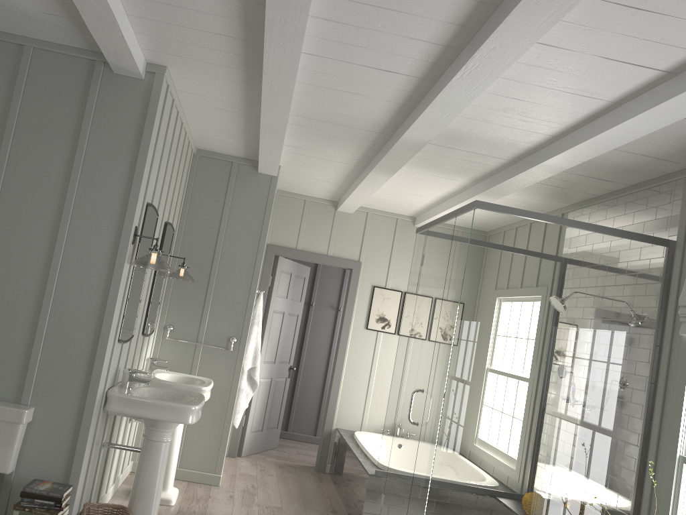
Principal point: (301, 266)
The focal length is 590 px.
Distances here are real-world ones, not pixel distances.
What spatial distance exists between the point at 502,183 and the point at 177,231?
266 centimetres

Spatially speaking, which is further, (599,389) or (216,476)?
(216,476)

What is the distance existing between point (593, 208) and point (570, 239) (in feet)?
3.83

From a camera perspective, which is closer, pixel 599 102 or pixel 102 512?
pixel 599 102

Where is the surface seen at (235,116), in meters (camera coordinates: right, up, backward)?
(-0.45, 1.03, -4.05)

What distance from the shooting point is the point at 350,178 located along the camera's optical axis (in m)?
5.19

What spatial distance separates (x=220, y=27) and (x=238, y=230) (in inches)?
98.3

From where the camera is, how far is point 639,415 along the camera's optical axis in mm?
3395

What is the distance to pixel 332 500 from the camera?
5.17 meters

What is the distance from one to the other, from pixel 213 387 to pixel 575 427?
2.85 m

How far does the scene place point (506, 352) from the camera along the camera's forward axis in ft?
11.0

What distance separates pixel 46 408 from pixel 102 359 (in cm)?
39

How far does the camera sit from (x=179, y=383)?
4.22 metres

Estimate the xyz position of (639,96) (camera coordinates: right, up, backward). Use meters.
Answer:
(1.53, 0.77, -2.67)

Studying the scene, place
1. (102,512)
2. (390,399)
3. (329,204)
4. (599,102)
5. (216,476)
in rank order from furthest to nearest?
(329,204), (216,476), (390,399), (102,512), (599,102)

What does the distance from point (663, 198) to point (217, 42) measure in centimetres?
281

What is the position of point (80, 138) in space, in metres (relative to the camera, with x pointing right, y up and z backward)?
(-1.24, 0.72, -3.32)

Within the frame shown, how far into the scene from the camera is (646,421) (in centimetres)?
338

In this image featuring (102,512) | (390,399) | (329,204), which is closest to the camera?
(102,512)

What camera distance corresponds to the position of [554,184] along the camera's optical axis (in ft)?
13.9

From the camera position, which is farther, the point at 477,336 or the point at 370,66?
the point at 477,336

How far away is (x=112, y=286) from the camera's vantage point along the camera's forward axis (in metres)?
3.28

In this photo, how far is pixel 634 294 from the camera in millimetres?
3442
